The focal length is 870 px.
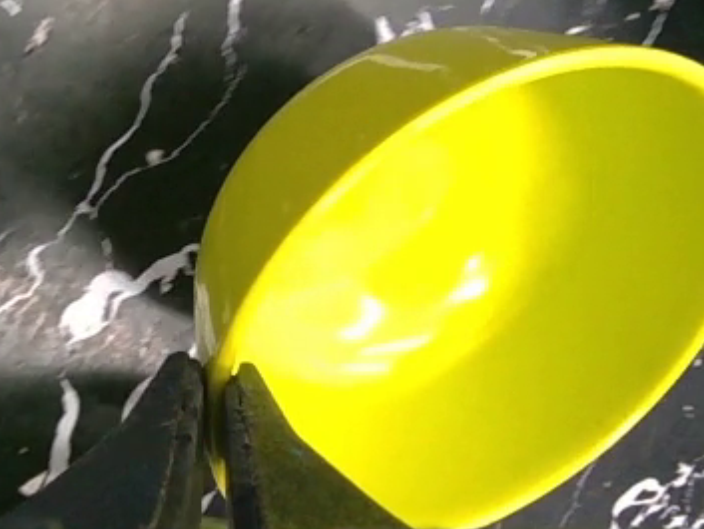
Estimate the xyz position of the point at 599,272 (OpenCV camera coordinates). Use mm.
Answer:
(54, 2, 201)

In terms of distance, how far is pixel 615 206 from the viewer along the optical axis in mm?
194

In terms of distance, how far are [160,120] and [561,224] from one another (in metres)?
0.093

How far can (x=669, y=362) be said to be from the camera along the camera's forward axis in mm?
193

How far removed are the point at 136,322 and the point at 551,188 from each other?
0.101 m

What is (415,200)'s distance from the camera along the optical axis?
200mm

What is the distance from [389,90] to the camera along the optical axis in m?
0.129

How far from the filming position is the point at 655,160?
0.593 ft

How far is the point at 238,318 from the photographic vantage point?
4.98 inches

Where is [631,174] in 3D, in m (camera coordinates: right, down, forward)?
(0.056, -0.018, 0.187)

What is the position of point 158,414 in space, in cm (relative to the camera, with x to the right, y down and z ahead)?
(-2.6, 2.0, 11.1)

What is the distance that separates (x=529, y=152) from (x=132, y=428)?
121 millimetres

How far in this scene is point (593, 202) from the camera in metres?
0.197

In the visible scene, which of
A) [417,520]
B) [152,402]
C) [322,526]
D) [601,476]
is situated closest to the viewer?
[322,526]

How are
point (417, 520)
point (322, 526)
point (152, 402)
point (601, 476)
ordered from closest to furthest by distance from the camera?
point (322, 526) < point (152, 402) < point (417, 520) < point (601, 476)

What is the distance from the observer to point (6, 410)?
197mm

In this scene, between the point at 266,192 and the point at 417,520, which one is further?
the point at 417,520

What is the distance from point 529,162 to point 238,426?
112mm

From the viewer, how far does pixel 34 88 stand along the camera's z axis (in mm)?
176

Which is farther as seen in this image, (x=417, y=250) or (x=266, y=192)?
(x=417, y=250)

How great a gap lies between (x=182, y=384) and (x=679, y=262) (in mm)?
112

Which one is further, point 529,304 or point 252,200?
point 529,304

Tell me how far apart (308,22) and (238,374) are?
102 millimetres
